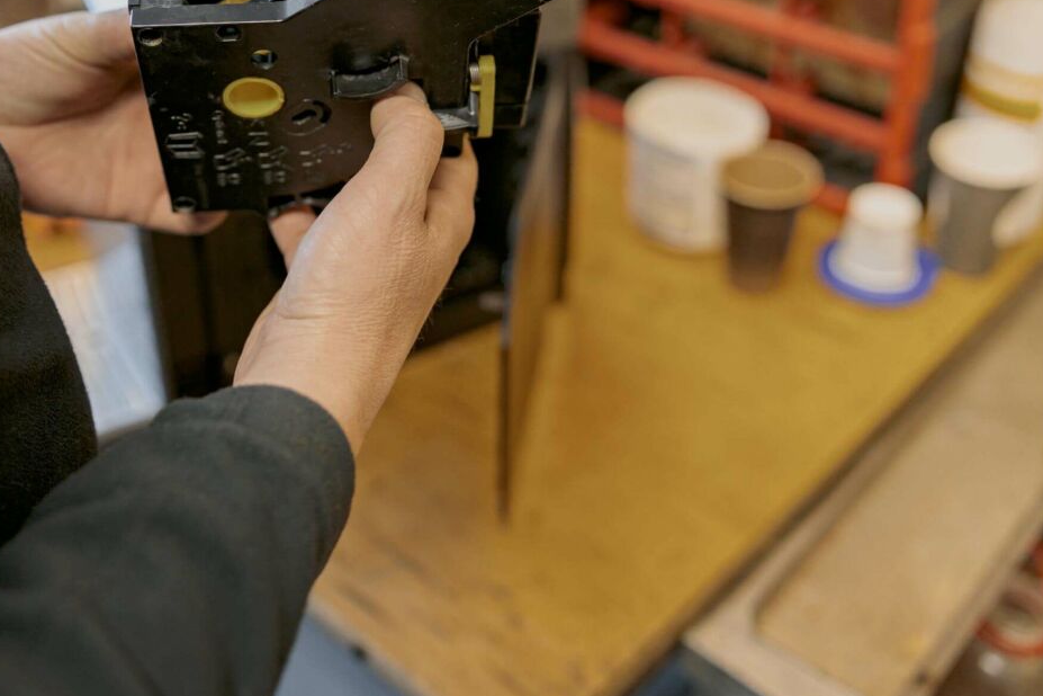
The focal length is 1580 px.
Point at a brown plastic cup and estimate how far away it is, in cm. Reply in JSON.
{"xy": [765, 208], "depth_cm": 108.7}
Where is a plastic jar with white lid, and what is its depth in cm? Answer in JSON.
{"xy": [686, 157], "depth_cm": 114.1}
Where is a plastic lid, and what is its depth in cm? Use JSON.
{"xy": [695, 117], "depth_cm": 121.0}
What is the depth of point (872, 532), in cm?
97.5
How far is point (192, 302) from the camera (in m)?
0.901
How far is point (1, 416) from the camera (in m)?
0.625
